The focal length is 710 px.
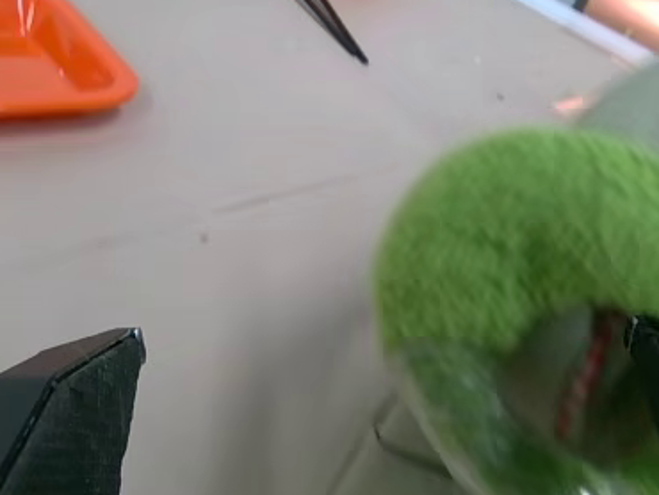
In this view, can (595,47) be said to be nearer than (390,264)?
No

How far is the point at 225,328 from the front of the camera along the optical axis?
0.26 metres

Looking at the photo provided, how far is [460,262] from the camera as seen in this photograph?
101mm

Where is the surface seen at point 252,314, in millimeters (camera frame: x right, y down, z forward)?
(-29, 26, 267)

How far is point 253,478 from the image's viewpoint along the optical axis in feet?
0.68

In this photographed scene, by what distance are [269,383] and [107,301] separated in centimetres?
6.7

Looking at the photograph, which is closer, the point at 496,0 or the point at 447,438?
the point at 447,438

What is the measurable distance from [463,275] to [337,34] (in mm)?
462

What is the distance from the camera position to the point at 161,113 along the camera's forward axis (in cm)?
37.8

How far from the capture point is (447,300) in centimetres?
10.1

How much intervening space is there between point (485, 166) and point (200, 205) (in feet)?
0.74

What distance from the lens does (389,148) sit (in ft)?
1.36

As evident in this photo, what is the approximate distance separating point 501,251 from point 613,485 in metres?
0.04

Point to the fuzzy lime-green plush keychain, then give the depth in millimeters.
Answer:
(540, 257), 100 millimeters

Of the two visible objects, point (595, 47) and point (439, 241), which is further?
point (595, 47)

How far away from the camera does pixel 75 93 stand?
1.125 feet

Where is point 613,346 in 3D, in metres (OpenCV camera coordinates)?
(0.042, 0.015, 0.102)

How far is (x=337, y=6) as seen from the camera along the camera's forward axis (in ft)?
1.96
